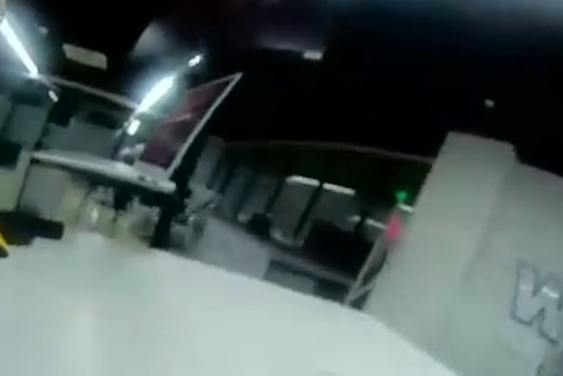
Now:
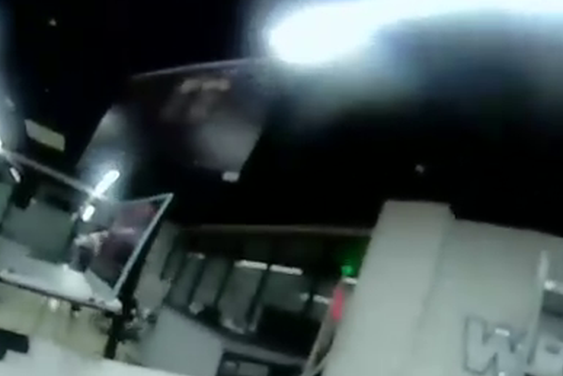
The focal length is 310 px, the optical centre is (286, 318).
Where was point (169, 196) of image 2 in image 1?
[237, 76]
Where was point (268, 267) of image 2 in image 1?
[320, 184]
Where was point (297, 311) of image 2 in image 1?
[348, 231]
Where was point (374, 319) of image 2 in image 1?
[427, 248]
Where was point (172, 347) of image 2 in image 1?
[219, 252]
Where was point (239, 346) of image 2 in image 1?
[286, 258]
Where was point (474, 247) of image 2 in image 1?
[536, 194]
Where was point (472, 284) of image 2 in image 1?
[529, 231]
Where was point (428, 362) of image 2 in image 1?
[477, 301]
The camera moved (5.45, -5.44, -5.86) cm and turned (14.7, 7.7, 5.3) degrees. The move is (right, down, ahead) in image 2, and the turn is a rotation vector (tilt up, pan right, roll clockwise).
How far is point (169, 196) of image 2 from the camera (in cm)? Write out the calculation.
In image 1: (237, 76)
Lens distortion: too large to triangulate
Estimated depth ~ 55.9 cm
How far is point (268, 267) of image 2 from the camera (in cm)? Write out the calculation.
In image 1: (320, 184)
Lens distortion: too large to triangulate
Estimated depth ~ 407.5 cm
